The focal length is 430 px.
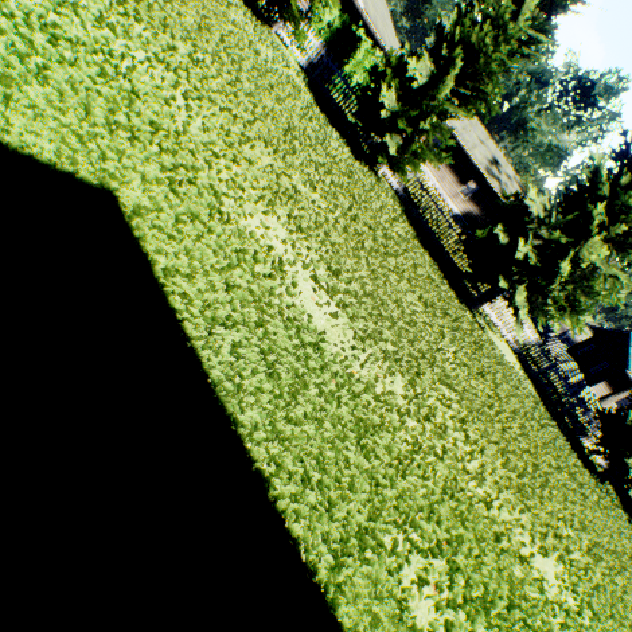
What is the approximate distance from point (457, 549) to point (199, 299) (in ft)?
14.6

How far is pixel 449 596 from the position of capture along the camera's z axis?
4532mm

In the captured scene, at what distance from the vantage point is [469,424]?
8.72 m

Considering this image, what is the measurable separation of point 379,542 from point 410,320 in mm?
6346

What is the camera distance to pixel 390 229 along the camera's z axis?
1414 cm

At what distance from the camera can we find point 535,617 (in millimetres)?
5839

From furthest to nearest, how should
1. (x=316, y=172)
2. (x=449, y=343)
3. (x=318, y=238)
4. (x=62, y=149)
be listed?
1. (x=449, y=343)
2. (x=316, y=172)
3. (x=318, y=238)
4. (x=62, y=149)

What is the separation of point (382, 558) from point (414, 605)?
63 cm

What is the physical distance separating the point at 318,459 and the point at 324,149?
11.0 metres

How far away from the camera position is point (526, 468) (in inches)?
386

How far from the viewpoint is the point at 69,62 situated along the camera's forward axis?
16.6 ft

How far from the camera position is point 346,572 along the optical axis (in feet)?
11.3

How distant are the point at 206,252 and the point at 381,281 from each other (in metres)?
5.41

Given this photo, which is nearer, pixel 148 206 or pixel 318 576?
pixel 318 576

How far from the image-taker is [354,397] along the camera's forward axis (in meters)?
5.54

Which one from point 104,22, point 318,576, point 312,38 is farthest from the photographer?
point 312,38

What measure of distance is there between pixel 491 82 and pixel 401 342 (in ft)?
38.9

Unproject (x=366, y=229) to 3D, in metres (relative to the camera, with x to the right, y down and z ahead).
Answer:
(1.33, -2.25, 11.60)

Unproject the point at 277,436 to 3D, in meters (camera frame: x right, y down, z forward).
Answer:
(-0.36, 1.14, 3.96)

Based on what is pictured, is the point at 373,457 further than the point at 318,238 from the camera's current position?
No

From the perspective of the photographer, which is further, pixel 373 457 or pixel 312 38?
pixel 312 38

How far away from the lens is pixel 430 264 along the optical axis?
53.7 feet

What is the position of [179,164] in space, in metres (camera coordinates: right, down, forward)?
(-1.76, -1.92, 5.73)
